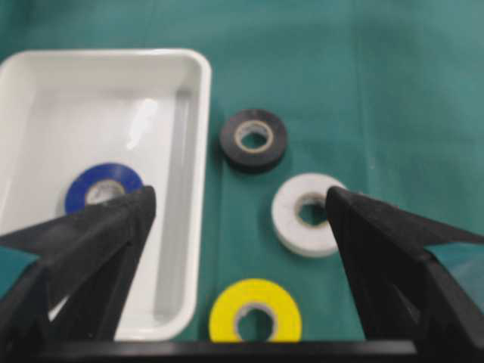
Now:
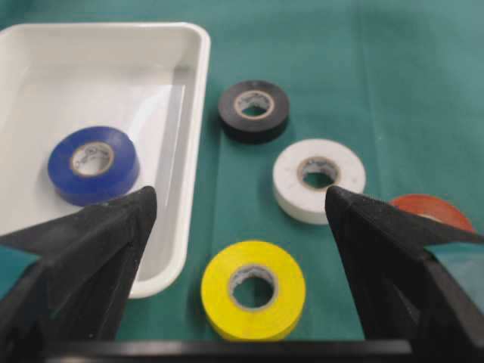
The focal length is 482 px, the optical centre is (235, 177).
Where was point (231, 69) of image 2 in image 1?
[230, 93]
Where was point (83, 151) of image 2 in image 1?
[96, 188]
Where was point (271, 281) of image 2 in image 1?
[271, 318]
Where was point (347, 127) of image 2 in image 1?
[341, 157]
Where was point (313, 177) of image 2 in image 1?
[309, 212]
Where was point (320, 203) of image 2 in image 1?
[315, 240]
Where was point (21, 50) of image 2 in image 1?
[27, 79]
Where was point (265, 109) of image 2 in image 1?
[264, 141]
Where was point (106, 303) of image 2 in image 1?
on the gripper
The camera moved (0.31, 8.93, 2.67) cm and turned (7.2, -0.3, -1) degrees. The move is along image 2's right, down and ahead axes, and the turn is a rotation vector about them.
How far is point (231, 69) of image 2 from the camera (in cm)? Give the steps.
Match in image 1: (230, 93)
Lens distortion: small
With the camera's turn undone = (230, 93) rotated by (-7.2, 0.3, 1) degrees = (234, 154)
Disparity in y = 154 - 69 = 85 px
Pixels from centre = 154 - 177 = -23 px
Depth = (focal length × move down - pixels from centre × move ahead) / disparity = (482 × 8.93 - (-23) × 2.67) / 85 = (4304.26 - (-61.41)) / 85 = 4365.67 / 85 = 51.4 cm
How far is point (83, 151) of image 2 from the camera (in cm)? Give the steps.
Match in image 1: (96, 188)
Lens distortion: small
With the camera's turn undone = (96, 188) rotated by (-7.2, 0.3, 1) degrees = (97, 247)
Disparity in y = 247 - 151 = 96 px
Pixels from centre = 247 - 177 = 70 px
Depth = (focal length × move down - pixels from centre × move ahead) / disparity = (482 × 8.93 - 70 × 2.67) / 96 = (4304.26 - 186.9) / 96 = 4117.36 / 96 = 42.9 cm
